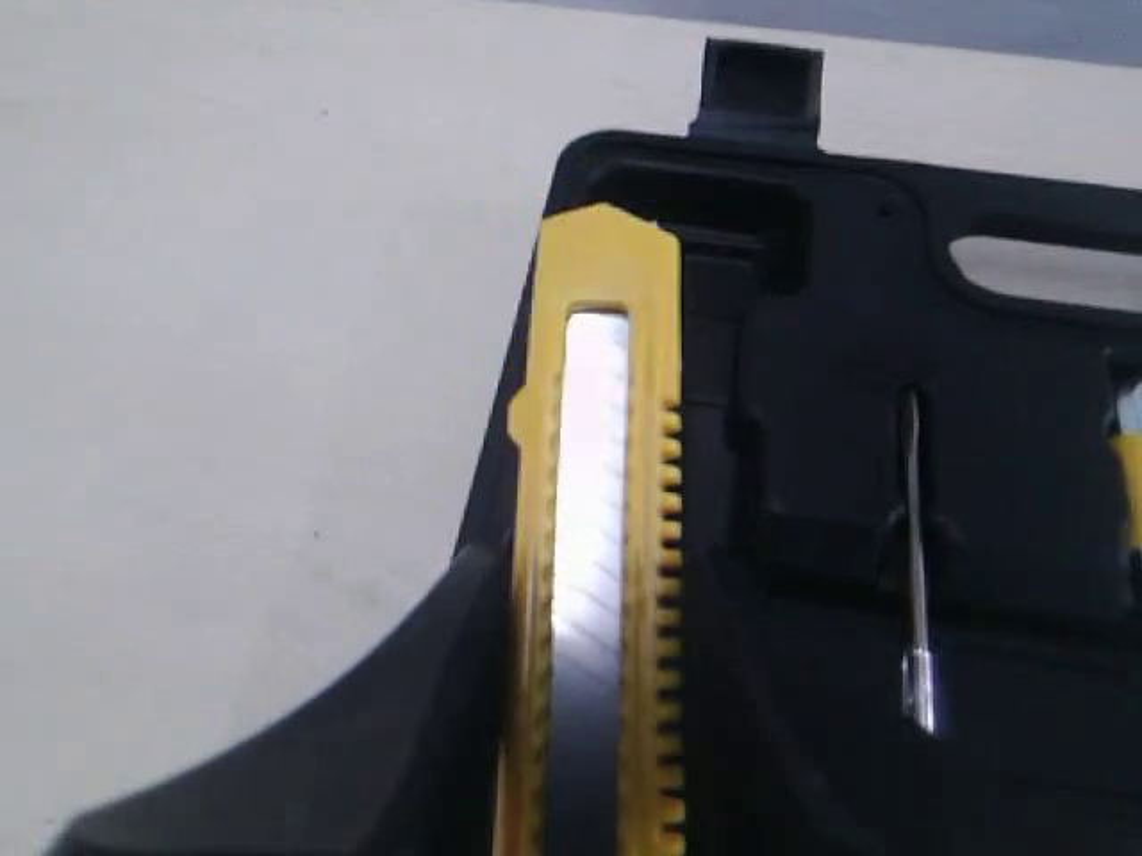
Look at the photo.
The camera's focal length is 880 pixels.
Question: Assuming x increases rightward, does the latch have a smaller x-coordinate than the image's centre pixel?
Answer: No.

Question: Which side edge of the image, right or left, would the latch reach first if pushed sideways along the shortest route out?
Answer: Right.

